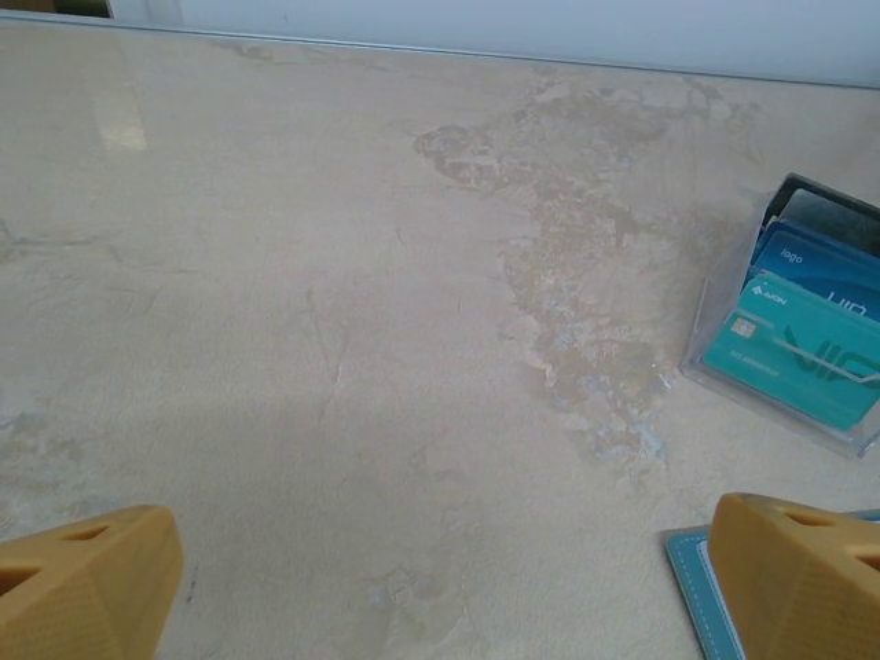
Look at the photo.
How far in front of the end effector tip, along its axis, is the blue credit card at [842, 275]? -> The fingertips would come level with the blue credit card at [842, 275] after a forward move of 21.7 cm.
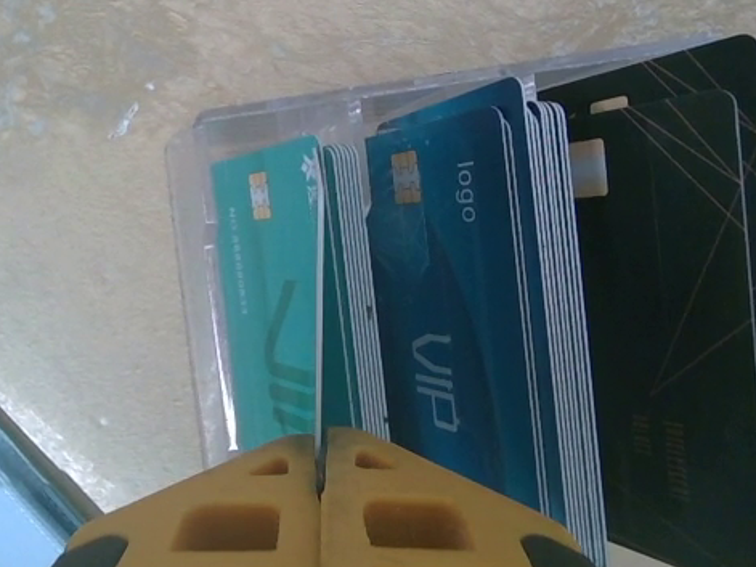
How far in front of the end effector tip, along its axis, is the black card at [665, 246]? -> The fingertips would come level with the black card at [665, 246] after a forward move of 3.1 cm.
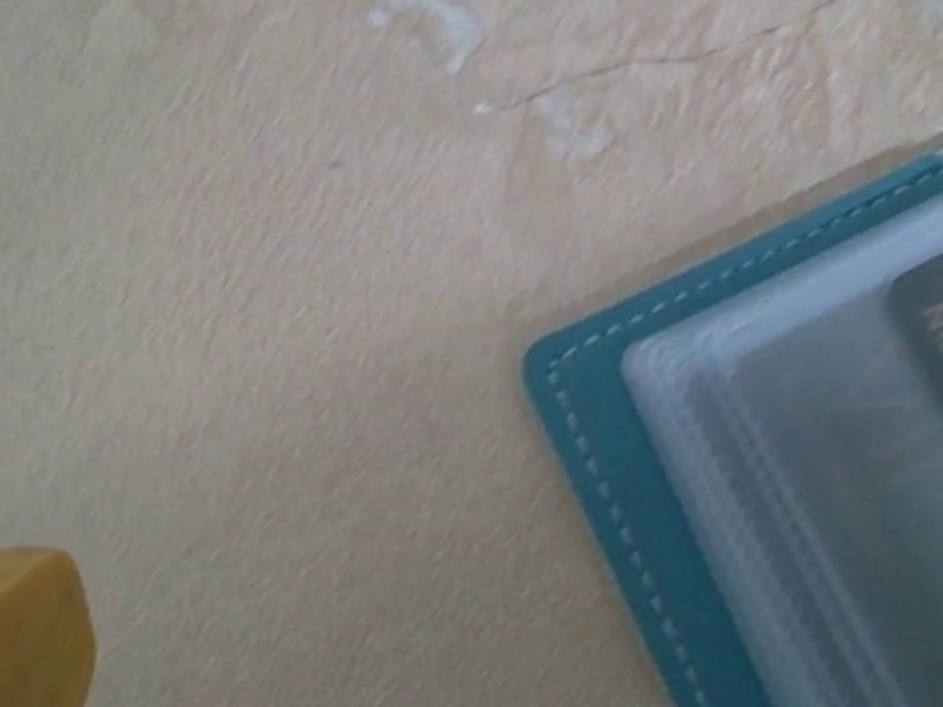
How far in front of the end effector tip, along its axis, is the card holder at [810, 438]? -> The fingertips would come level with the card holder at [810, 438] after a forward move of 2.6 cm.
